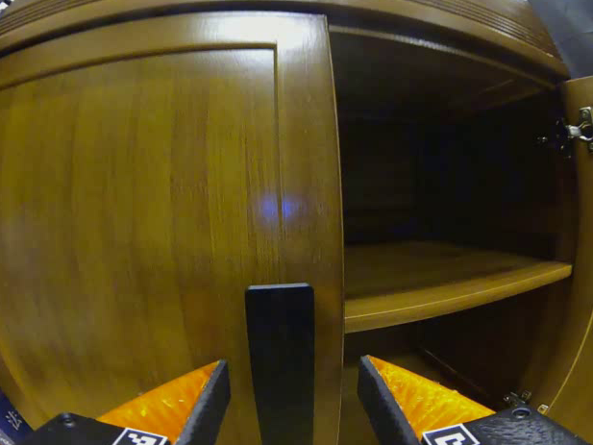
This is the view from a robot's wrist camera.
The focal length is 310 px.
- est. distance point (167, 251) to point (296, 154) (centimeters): 8.5
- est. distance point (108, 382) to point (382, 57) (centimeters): 32.6
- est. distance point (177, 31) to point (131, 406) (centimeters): 21.1
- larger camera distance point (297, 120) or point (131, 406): point (297, 120)
